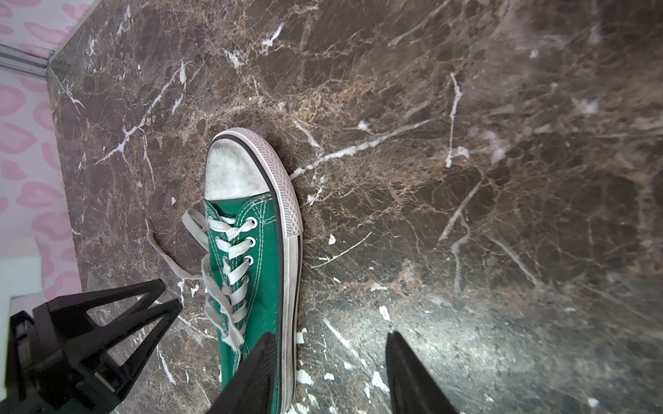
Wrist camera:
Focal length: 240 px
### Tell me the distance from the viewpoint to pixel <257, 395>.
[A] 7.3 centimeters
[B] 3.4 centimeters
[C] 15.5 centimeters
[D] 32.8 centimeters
[A] 7.3 centimeters

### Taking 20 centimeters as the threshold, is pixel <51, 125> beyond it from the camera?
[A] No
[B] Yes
[B] Yes

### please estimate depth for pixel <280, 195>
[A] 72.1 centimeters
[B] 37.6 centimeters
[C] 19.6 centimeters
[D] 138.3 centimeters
[C] 19.6 centimeters

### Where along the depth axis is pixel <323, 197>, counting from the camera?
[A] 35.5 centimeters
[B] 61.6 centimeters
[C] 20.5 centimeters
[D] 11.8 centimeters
[C] 20.5 centimeters

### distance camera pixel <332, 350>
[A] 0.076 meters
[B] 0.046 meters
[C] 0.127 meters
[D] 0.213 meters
[D] 0.213 meters

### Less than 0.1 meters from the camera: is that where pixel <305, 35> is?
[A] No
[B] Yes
[A] No

